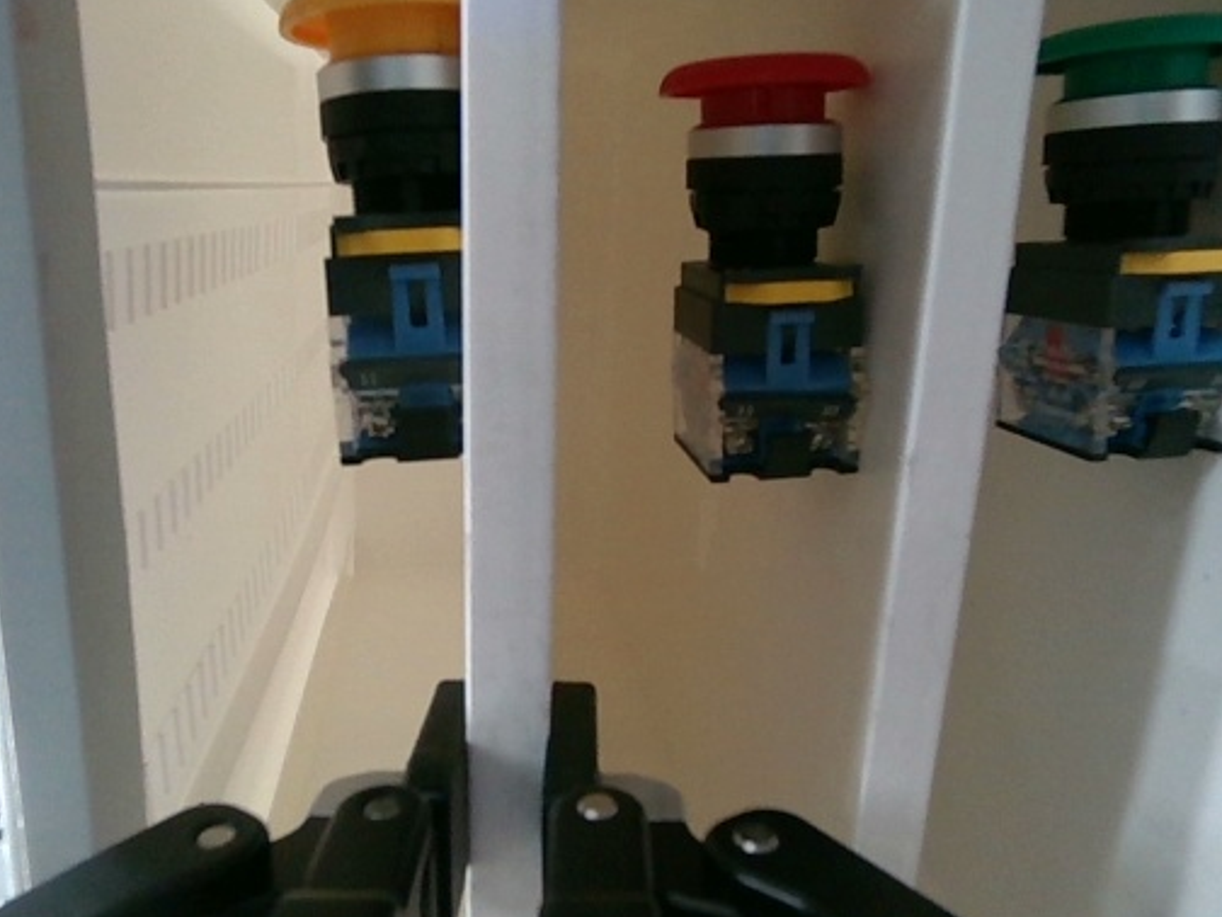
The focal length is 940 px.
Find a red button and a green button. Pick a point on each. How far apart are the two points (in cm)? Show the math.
Red button: at (764, 78), depth: about 16.4 cm
Green button: at (1148, 54), depth: about 16.0 cm
Difference across the image: about 6.5 cm
Depth difference = 16.4 - 16.0 = 0.4 cm
Total distance = sqrt(difference across the image^2 + depth difference^2) = sqrt(6.5^2 + 0.4^2) = 6.5 cm
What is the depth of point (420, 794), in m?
0.122
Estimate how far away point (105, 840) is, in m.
0.143
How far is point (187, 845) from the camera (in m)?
0.108
